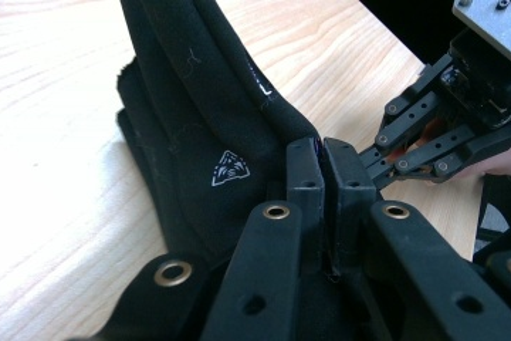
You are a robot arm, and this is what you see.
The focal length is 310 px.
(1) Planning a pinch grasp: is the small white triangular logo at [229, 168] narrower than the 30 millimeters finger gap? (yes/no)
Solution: yes
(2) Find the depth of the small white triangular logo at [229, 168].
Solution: around 12.5 centimeters
